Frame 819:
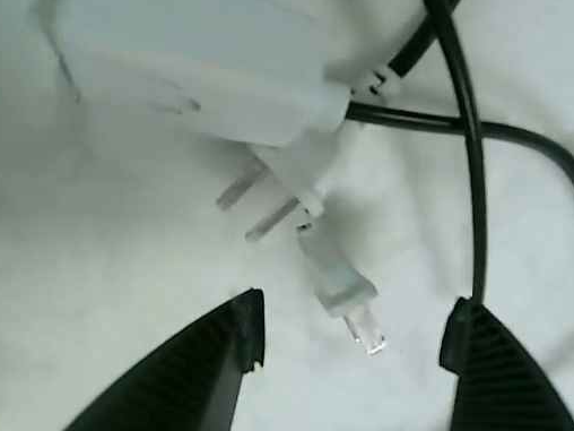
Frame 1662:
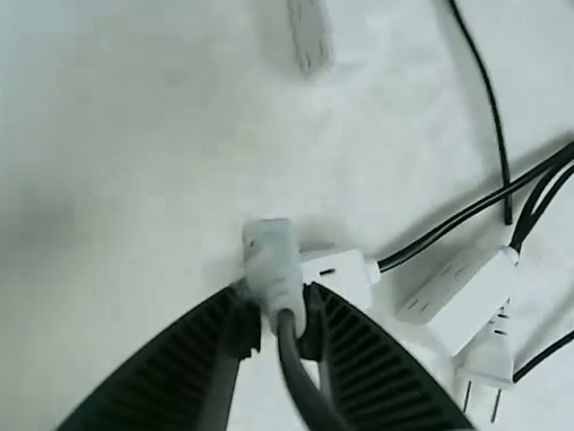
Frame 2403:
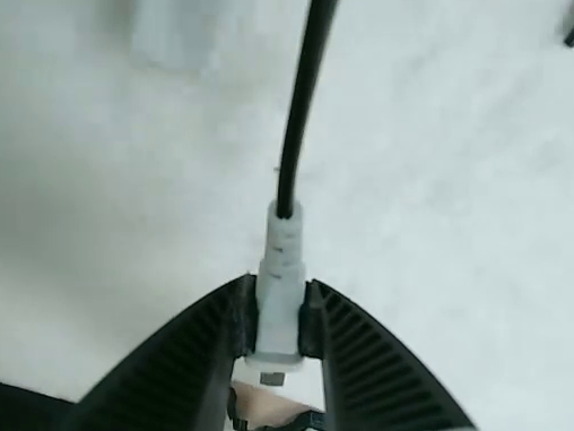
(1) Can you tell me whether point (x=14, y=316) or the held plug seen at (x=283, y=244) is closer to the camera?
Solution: held plug seen at (x=283, y=244)
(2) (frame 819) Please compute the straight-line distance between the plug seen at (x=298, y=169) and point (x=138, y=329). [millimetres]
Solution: 77
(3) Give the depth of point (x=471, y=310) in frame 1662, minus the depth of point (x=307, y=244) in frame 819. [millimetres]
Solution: 62
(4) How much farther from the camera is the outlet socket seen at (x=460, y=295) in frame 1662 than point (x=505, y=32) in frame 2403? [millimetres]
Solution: 74
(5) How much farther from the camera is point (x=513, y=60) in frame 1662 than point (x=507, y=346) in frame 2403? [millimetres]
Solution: 42
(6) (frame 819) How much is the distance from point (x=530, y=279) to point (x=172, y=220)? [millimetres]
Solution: 115
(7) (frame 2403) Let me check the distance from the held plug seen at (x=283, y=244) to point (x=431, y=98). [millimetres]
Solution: 69
